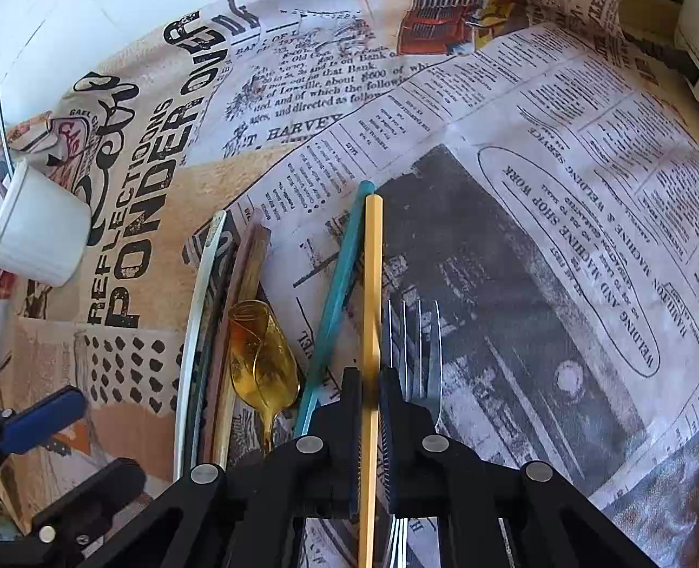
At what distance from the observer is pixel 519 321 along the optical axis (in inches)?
4.71

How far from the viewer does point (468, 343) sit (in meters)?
0.122

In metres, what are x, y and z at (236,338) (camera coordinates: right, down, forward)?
(-0.047, 0.022, 0.131)

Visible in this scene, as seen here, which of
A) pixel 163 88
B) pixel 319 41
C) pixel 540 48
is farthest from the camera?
pixel 163 88

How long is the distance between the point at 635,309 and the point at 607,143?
0.093 m

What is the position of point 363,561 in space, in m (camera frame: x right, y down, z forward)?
(0.004, 0.114, 0.103)

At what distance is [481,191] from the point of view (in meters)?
0.140

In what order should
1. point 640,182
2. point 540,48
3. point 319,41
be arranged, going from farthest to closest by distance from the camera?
point 319,41
point 540,48
point 640,182

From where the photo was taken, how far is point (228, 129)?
201 millimetres

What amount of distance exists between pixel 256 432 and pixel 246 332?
0.150 ft

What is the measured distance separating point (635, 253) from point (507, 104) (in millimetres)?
105

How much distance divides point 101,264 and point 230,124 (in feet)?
0.464

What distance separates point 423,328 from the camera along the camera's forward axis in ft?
0.421

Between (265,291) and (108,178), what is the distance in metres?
0.227

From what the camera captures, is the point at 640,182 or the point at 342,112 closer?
the point at 640,182

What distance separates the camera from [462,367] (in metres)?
0.120

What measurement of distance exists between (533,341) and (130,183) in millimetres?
292

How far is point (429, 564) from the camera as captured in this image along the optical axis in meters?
0.099

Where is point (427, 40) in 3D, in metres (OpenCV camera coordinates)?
(0.052, -0.171, 0.184)

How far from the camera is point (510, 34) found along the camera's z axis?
16.9 cm

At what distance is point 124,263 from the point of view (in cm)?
19.3

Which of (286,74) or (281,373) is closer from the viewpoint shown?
(281,373)
